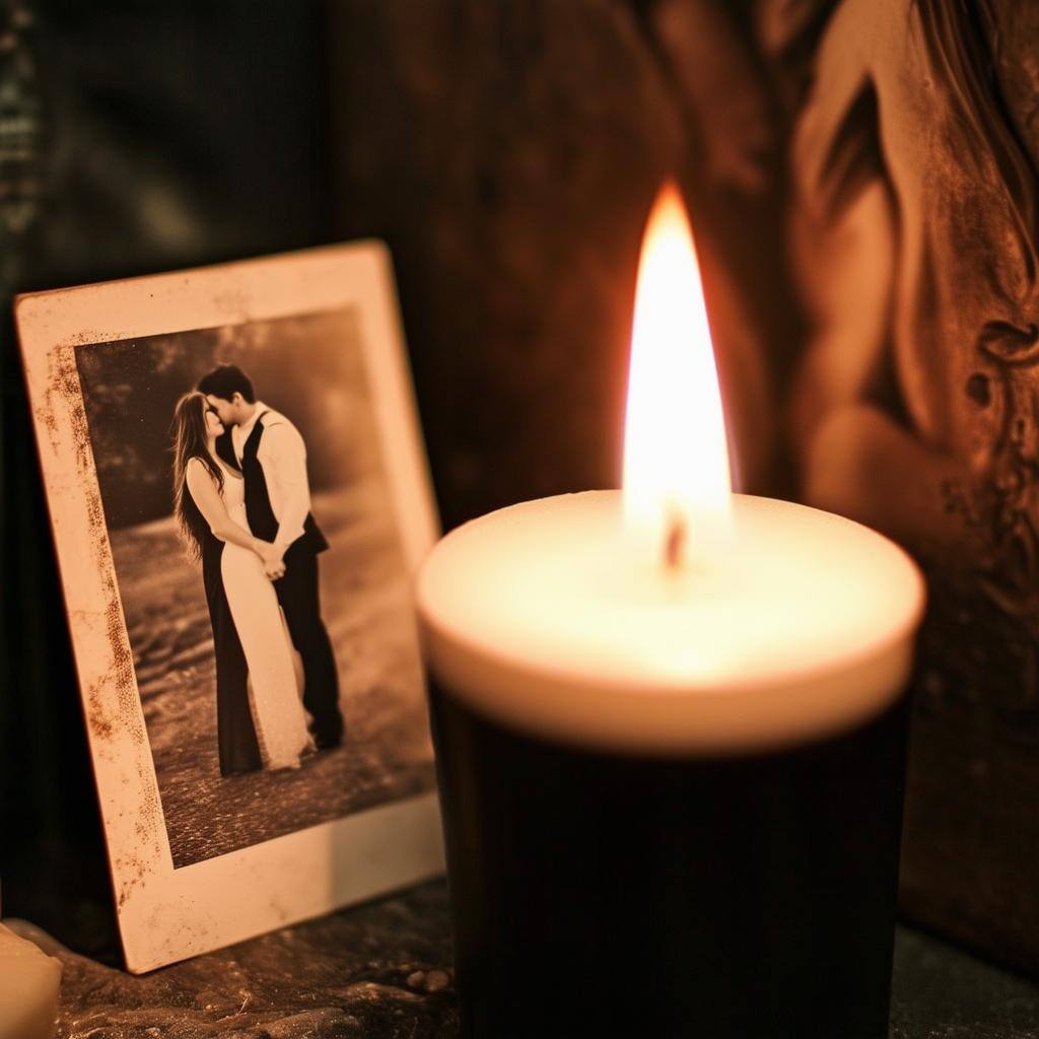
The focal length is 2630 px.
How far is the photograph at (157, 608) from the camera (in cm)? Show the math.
Endpoints: (193, 268), (308, 920)
Real span ≈ 9.3 cm
Span in the image = √((308 − 193)² + (920 − 268)²) = 662 px
Distance from the camera = focal length × real span / span in the image = 2630 × 9.3 / 662 = 36.9 cm
